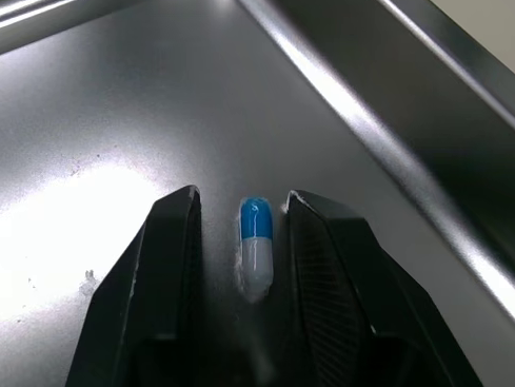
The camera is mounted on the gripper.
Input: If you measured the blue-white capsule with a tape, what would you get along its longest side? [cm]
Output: 2.4 centimeters
